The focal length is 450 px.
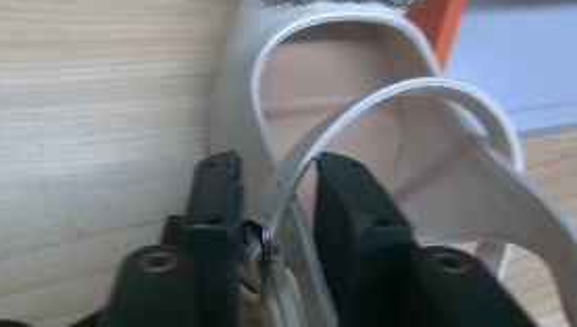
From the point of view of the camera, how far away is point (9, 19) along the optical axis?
161 millimetres

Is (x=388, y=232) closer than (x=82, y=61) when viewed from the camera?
Yes

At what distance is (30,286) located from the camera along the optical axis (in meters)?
0.134

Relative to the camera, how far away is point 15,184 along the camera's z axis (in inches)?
5.62

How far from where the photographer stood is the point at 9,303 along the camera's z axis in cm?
13.1

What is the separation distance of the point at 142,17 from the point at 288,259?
0.127 metres

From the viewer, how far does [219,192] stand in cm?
9.1

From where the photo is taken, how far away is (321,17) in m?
0.153

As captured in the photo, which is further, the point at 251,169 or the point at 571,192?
the point at 571,192

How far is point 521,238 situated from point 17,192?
5.82 inches

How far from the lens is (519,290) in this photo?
0.621 feet

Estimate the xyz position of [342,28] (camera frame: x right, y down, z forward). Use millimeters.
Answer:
(20, -51, 177)

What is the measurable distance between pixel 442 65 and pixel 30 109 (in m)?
0.162

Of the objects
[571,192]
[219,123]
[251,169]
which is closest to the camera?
[251,169]

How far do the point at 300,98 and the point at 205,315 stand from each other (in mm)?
112

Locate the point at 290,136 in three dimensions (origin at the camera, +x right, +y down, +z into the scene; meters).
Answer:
(0.000, -0.010, 0.173)

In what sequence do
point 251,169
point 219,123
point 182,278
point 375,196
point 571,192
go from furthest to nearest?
1. point 571,192
2. point 219,123
3. point 251,169
4. point 375,196
5. point 182,278

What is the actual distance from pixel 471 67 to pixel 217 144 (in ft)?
0.404

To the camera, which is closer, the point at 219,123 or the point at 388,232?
the point at 388,232

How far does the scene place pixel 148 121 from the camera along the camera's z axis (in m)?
0.165

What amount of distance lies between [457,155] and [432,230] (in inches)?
1.01

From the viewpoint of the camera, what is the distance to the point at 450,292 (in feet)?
0.223

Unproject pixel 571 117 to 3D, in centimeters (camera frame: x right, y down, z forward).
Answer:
(12.6, -2.0, 21.8)
